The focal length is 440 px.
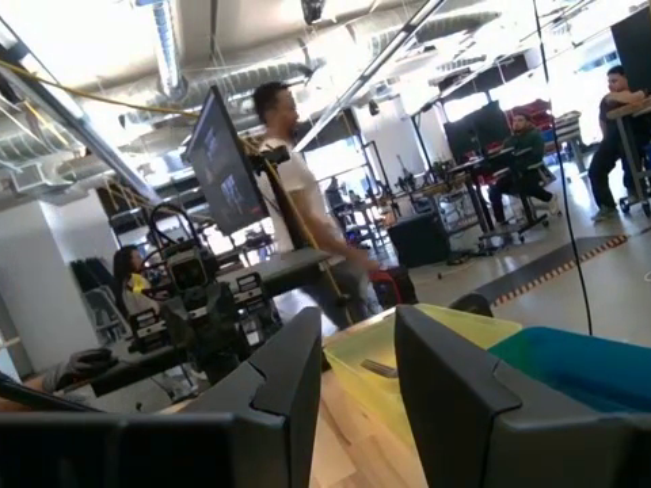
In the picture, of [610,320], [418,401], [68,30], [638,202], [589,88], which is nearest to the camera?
[418,401]

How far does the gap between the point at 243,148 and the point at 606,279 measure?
8.511 ft

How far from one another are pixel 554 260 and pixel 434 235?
1.42 m

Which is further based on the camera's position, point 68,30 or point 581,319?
point 68,30

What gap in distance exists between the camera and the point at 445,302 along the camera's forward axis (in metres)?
3.41

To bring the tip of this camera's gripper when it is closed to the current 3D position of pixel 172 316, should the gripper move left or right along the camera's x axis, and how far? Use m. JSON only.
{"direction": "left", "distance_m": 0.210}

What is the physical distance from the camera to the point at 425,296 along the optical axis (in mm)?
3751

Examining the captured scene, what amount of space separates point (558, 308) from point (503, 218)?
227.7cm

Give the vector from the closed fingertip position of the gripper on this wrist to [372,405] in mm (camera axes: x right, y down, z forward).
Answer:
(51, 193, 461)

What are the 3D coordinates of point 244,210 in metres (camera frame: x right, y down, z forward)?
(-0.227, -0.094, 1.233)

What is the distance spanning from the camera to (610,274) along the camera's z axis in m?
2.81

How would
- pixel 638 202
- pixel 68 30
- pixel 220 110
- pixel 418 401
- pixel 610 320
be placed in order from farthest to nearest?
pixel 638 202 → pixel 68 30 → pixel 610 320 → pixel 220 110 → pixel 418 401

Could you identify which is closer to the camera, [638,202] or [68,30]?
[68,30]

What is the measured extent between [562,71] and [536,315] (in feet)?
9.33

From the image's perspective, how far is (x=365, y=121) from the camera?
5.43m

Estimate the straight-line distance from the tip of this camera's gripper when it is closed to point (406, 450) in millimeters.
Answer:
414

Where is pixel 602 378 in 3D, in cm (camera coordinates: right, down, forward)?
(27.4, 13.3, 43.0)

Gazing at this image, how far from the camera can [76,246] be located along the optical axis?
16.828 ft

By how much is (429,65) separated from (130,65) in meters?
3.45

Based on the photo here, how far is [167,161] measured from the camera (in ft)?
16.90

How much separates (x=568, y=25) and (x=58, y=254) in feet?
19.43

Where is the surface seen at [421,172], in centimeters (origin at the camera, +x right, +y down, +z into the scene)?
(116.9, -87.2, 538.0)

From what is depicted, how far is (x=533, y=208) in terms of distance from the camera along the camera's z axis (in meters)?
4.82

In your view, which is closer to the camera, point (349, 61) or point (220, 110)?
point (220, 110)

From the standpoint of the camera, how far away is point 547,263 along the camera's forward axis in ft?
11.23

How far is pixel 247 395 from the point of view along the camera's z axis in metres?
0.06

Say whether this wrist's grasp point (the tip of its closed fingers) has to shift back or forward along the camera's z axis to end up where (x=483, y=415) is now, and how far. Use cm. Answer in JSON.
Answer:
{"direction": "back", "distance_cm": 4.7}
